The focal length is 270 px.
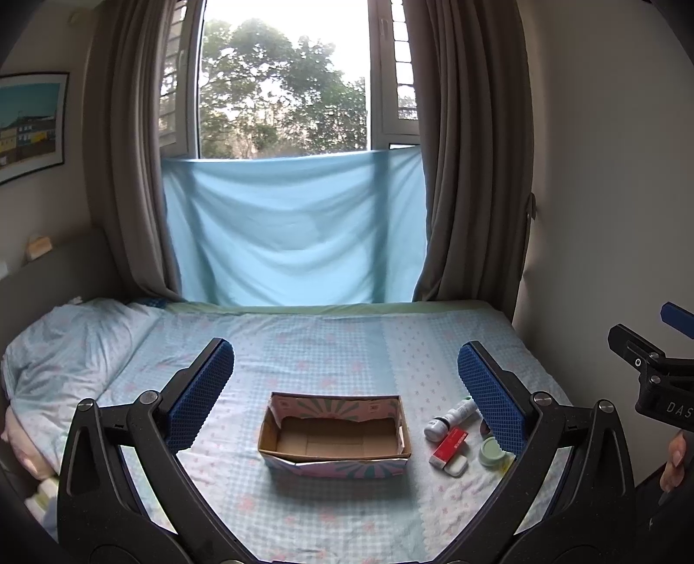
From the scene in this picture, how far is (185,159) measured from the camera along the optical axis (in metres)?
1.05

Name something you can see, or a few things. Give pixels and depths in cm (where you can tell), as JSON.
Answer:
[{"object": "pillow", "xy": [64, 342]}, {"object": "blue cloth", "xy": [295, 225], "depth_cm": 118.6}, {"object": "white bottle", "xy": [451, 417], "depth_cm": 55.8}, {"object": "red box", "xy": [450, 442], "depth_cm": 49.1}, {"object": "empty open cardboard box", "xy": [334, 438], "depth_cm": 55.8}, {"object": "pale green jar", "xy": [492, 450], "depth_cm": 44.4}]

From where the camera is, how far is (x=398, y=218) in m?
1.19

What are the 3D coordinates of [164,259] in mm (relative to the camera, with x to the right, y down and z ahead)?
(-907, -29, 1097)

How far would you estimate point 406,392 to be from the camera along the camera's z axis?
2.257 feet

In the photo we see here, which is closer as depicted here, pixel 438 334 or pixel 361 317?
pixel 438 334

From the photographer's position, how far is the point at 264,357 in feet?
2.72

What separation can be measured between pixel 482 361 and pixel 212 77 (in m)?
1.44

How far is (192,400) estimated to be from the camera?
7.6cm

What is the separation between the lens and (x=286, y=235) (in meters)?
1.20

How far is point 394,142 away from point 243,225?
0.79 m

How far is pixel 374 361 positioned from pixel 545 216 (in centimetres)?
87.7

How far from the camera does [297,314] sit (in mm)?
1046

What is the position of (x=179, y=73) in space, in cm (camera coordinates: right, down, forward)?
(-81.4, -92.9, 84.8)

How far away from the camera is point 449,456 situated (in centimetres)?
45.7

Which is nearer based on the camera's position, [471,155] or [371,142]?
[471,155]

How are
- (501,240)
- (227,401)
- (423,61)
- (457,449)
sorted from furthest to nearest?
(501,240) > (423,61) > (227,401) > (457,449)

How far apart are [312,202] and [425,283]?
0.61m
